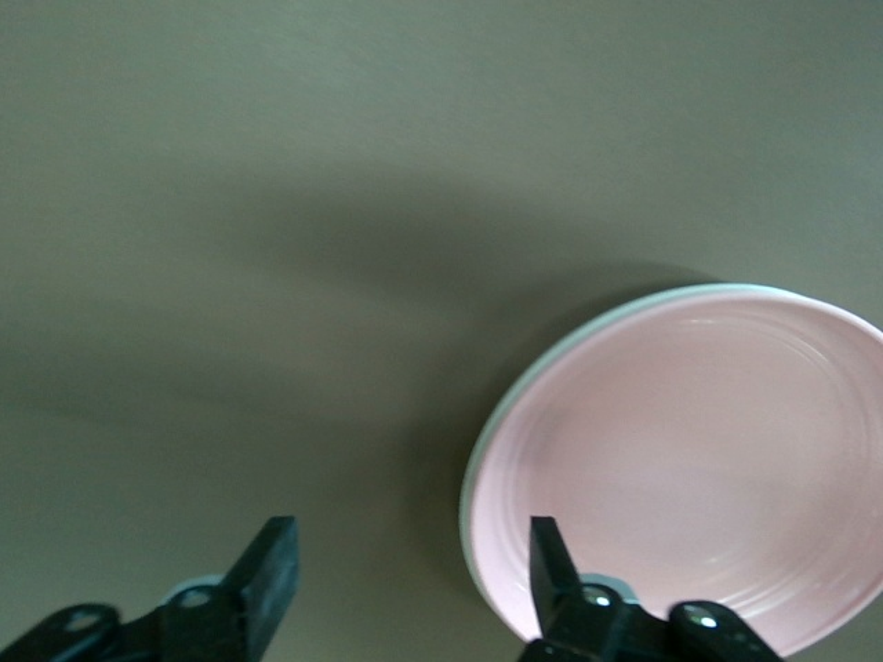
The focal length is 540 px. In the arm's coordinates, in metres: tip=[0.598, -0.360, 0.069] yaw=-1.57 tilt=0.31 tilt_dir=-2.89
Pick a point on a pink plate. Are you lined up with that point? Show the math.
Pink plate: pixel (694, 435)
Going straight down, the gripper lands at: (407, 417)
Gap right in the picture ≈ 0.128 m
Gap up in the picture ≈ -0.015 m
Picture right, in the arm's axes = (cos(yaw), sin(yaw)) = (cos(-1.57), sin(-1.57)) = (0.001, -1.000)
Picture up, in the arm's axes = (-sin(yaw), cos(yaw)) = (1.000, 0.001)
Move = gap right × picture right + gap up × picture up = 0.128 × (0.001, -1.000) + (-0.015) × (1.000, 0.001) = (-0.015, -0.128) m
Target = tip + move = (0.598, -0.360) + (-0.015, -0.128) = (0.583, -0.488) m
Distance to move = √((-0.015)² + (-0.128)²) = 0.129 m
Lined up (within 0.02 m)? 0.129 ≥ 0.02, so no
